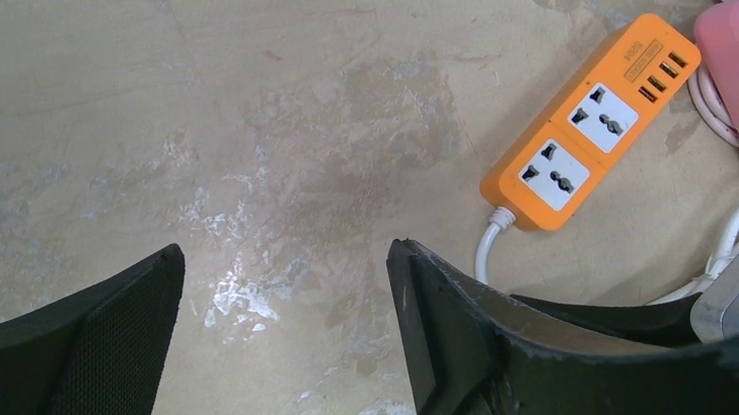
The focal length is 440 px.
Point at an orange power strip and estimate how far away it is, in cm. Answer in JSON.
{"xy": [544, 176], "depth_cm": 26.9}
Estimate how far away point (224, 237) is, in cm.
29.3
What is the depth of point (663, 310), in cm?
19.9
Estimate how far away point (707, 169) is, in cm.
30.2
